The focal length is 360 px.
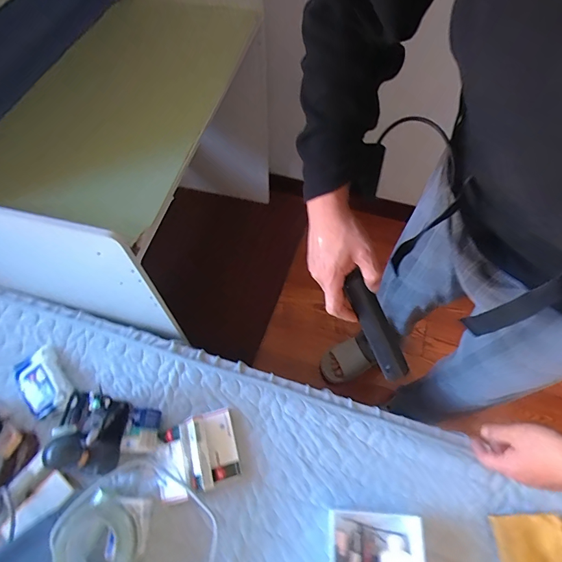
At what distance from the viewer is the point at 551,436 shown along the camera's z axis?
42.6cm

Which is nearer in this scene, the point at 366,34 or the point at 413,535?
the point at 366,34

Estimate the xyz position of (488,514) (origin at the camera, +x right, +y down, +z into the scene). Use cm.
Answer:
(36.1, 40.5, 63.1)

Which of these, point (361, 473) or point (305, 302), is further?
point (305, 302)

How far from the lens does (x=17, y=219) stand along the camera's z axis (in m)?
0.58

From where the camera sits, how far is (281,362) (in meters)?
1.28

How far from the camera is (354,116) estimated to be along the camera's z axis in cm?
42.6

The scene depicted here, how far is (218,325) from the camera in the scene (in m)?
1.55

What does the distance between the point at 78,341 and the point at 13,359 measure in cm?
14.3

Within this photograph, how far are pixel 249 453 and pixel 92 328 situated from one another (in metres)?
0.43

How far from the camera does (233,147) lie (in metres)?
1.21

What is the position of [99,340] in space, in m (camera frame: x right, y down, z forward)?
(-0.388, 0.127, 0.778)

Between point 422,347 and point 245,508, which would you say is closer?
point 245,508

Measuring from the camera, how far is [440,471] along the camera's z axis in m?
0.66

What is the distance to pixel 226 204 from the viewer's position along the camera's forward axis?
1488 millimetres

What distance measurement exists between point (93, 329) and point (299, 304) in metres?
0.72

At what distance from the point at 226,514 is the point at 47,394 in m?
0.42

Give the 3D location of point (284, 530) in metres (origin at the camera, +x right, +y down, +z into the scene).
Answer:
(0.006, 0.441, 0.643)

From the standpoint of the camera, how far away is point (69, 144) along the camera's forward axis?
37.89 inches

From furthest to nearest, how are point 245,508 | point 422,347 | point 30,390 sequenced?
point 422,347 → point 30,390 → point 245,508

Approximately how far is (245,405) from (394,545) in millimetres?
350

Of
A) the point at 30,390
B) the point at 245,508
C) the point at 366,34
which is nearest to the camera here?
the point at 366,34

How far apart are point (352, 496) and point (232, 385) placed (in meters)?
0.30
